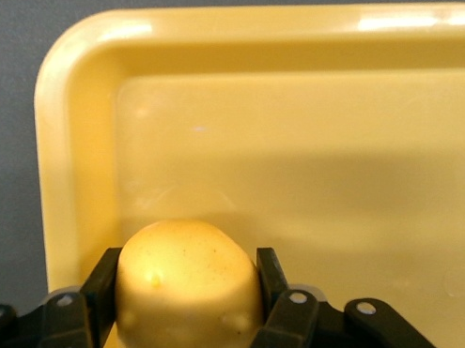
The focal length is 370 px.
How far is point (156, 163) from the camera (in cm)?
17.8
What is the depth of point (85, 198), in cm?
15.9
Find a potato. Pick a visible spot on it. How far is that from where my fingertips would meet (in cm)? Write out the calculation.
Where the fingertips would meet: at (191, 281), depth ≈ 16.4 cm
Potato: at (187, 276), depth ≈ 12.9 cm
Forward = object depth - fingertip depth = 12.9 - 16.4 = -3.5 cm
Right of the fingertips ≈ 0.1 cm
Down from the fingertips ≈ -1.5 cm
Distance = sqrt(forward^2 + right^2 + down^2) = sqrt((-3.5)^2 + 0.1^2 + (-1.5)^2) = 3.8 cm
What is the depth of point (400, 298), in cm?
18.8
